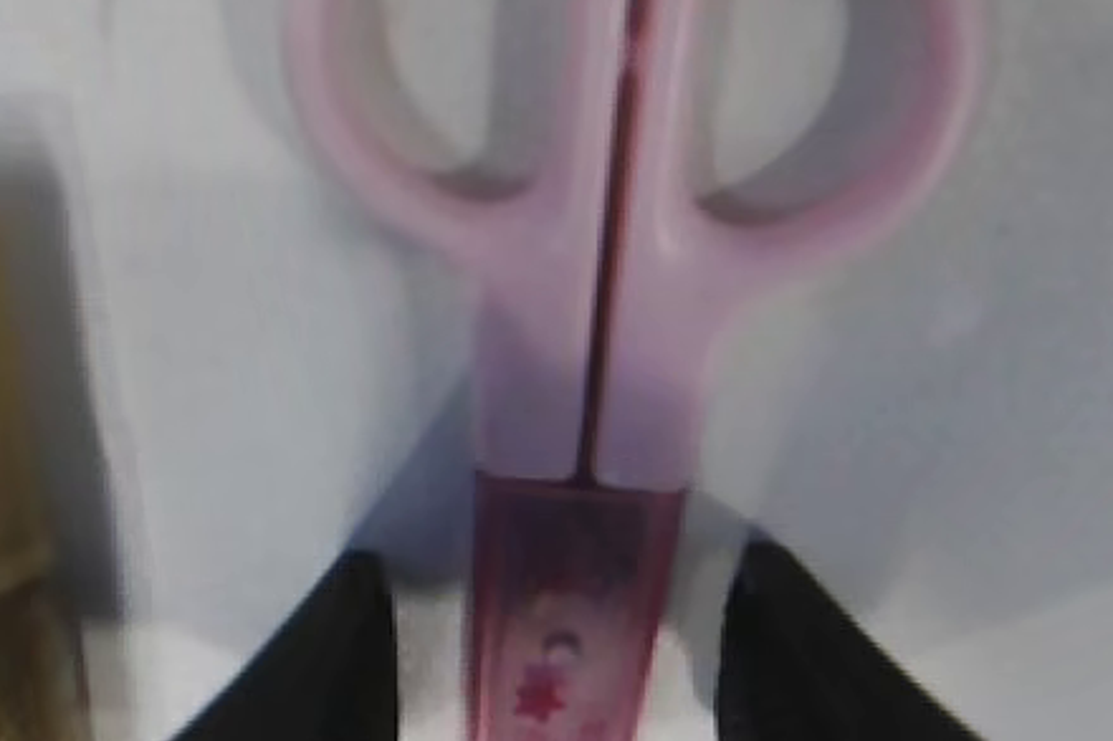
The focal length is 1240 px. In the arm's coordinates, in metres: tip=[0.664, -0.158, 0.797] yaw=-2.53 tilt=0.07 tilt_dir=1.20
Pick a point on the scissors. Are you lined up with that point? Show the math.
Scissors: at (585, 522)
Spot straight below the gripper: (549, 585)
Error right in the picture ≈ 0.003 m
Error up in the picture ≈ 0.014 m
Picture right, in the arm's axes = (cos(yaw), sin(yaw)) = (cos(-2.53), sin(-2.53)) = (-0.819, -0.574)
Picture up, in the arm's axes = (-sin(yaw), cos(yaw)) = (0.574, -0.819)
Move = error right × picture right + error up × picture up = 0.003 × (-0.819, -0.574) + 0.014 × (0.574, -0.819) = (0.006, -0.013) m
Target = tip + move = (0.664, -0.158) + (0.006, -0.013) = (0.670, -0.171) m
Distance to move = √(0.006² + (-0.013)²) = 0.014 m
Lined up (within 0.02 m)? 0.014 < 0.02, so yes
